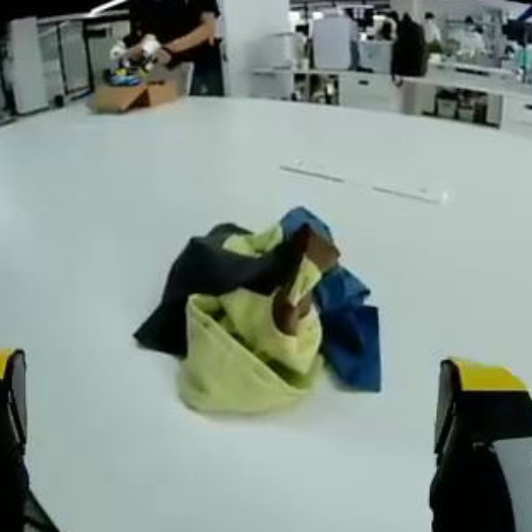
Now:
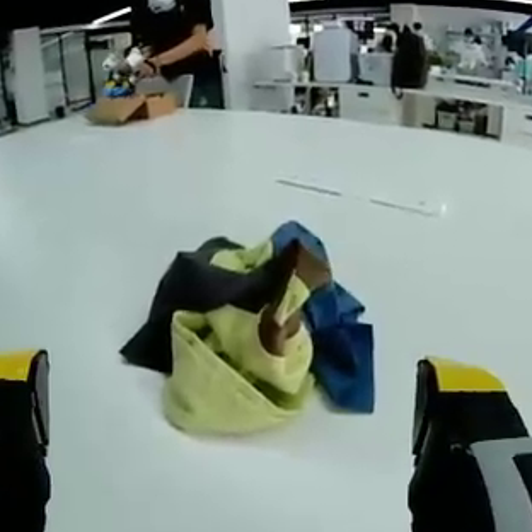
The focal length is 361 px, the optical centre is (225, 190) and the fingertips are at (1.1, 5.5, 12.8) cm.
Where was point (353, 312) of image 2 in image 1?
[360, 295]
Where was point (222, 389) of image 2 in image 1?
[237, 370]
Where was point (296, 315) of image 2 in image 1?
[307, 297]
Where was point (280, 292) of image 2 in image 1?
[292, 275]
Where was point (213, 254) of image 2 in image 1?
[225, 239]
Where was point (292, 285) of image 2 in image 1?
[304, 268]
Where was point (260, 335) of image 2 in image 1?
[273, 316]
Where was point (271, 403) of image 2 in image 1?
[284, 382]
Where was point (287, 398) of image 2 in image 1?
[298, 377]
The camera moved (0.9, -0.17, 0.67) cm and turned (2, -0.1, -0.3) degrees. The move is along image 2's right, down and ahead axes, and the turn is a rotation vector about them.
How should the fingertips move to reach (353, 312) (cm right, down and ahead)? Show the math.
Same point in image 1: (360, 295)
Lens distortion: too large to triangulate
Depth ≈ 28.2 cm
Right of the camera ≈ 11.0 cm
Down from the camera ≈ 10.4 cm
Offset = (right, down, depth) − fingertips = (11.0, 10.4, 28.2) − (1.1, 5.5, 12.8) = (9.9, 4.9, 15.4) cm
Would the fingertips close on that exact spot? no
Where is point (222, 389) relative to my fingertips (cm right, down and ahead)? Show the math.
Same point in image 1: (237, 370)
Lens distortion: too large to triangulate
Depth ≈ 20.6 cm
Right of the camera ≈ -0.2 cm
Down from the camera ≈ 12.7 cm
Offset = (right, down, depth) − fingertips = (-0.2, 12.7, 20.6) − (1.1, 5.5, 12.8) = (-1.3, 7.2, 7.8) cm
Would the fingertips close on that exact spot? no
